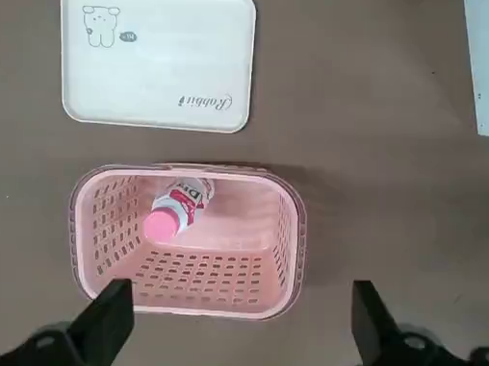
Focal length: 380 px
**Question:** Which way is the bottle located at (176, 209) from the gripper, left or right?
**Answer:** Easy: left.

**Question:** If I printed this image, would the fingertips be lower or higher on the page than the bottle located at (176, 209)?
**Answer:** In the image, the fingertips appear lower than the bottle located at (176, 209).

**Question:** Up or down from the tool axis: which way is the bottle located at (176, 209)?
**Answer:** Go down.

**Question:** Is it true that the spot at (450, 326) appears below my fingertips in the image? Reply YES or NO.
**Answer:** YES.

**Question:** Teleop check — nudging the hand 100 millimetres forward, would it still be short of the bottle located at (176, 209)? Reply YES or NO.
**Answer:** YES.

